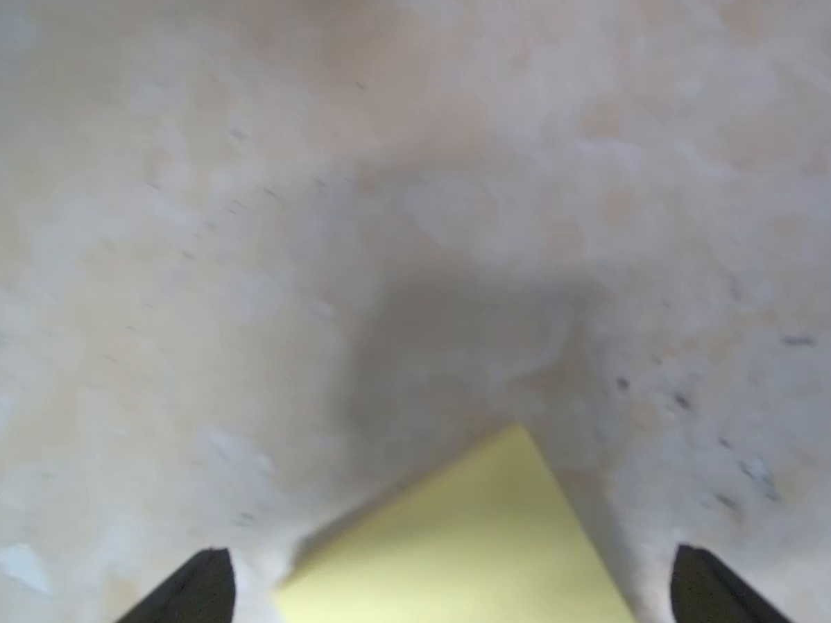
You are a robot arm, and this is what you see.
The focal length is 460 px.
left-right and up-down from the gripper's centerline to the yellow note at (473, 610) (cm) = 1 to the right / 3 down
